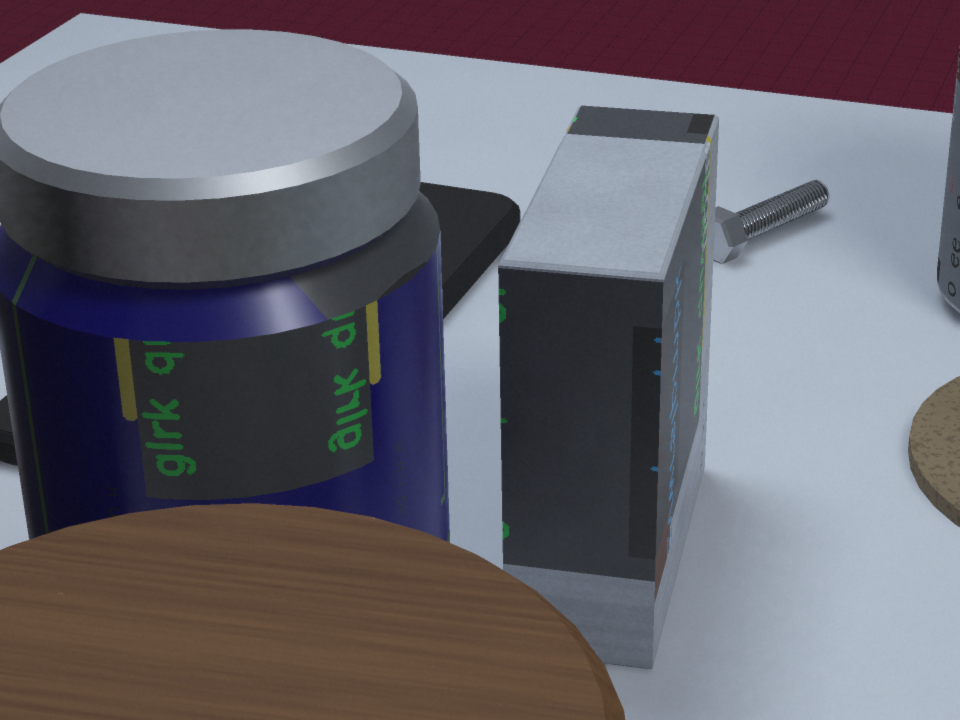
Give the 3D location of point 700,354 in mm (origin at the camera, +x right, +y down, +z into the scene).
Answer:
(44, -1, 409)

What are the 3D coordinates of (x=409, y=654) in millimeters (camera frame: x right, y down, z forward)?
(-6, 27, 183)

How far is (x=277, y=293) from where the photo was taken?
0.25 meters

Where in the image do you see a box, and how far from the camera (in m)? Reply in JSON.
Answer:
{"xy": [609, 371], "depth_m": 0.350}

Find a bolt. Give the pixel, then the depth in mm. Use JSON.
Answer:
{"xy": [764, 218], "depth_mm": 533}

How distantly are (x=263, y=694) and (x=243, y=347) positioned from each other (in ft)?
0.26

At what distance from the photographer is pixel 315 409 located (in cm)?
25.9

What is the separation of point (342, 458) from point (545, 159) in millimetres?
335

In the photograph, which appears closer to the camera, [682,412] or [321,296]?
[321,296]

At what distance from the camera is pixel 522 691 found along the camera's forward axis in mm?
178

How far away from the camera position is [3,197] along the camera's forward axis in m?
0.26

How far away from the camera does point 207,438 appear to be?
25.7 cm

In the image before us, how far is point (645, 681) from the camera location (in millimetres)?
377

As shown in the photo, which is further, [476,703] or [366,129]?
[366,129]

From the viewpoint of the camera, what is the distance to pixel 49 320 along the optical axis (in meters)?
0.26

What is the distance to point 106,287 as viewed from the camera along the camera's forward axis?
0.833 feet

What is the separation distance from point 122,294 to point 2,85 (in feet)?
1.38

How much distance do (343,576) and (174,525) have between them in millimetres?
20
